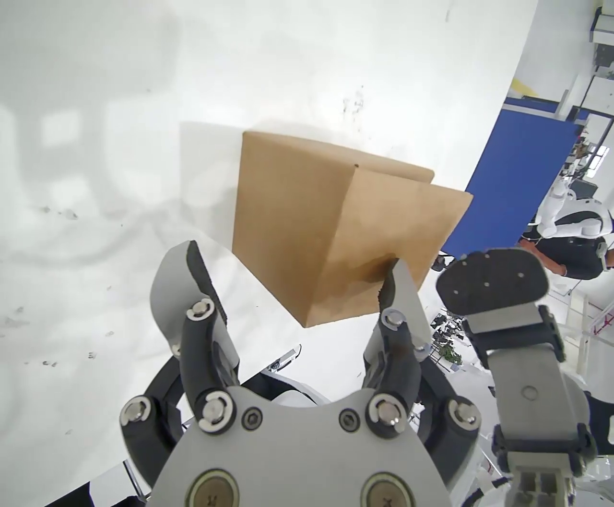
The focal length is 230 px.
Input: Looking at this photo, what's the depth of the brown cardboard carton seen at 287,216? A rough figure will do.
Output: 11cm.
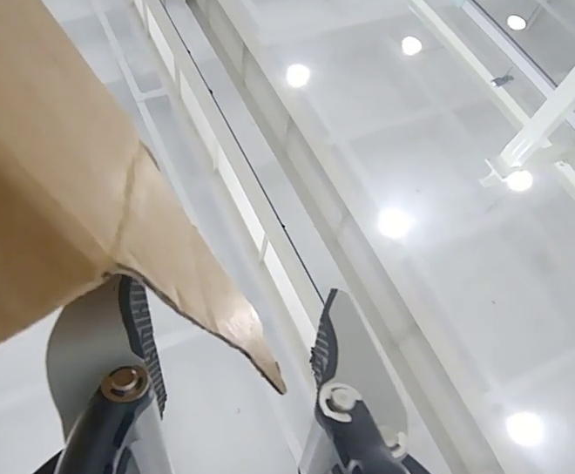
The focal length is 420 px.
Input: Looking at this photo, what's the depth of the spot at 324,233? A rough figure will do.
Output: 465cm.
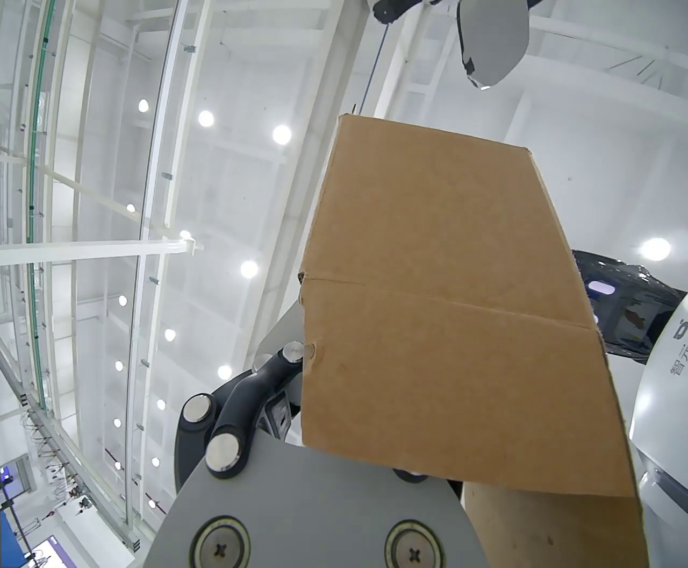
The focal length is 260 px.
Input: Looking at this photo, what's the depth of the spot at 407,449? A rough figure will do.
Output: 6cm.
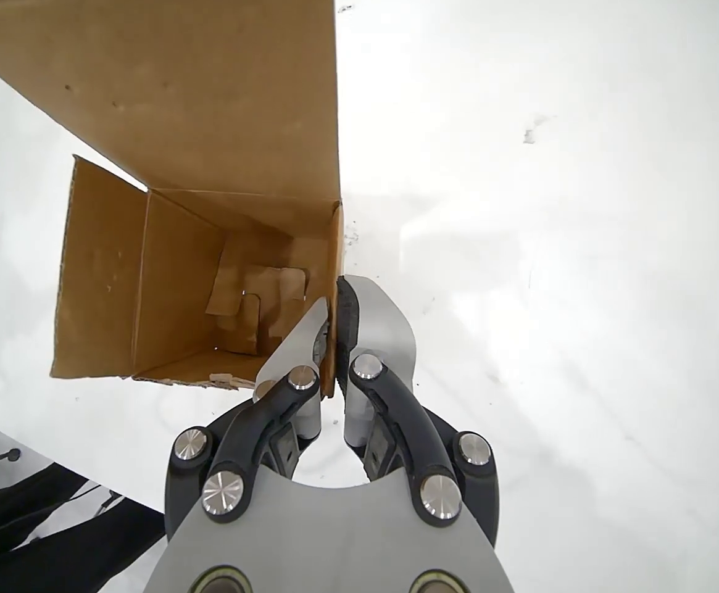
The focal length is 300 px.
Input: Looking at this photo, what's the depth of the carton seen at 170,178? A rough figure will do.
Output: 13cm.
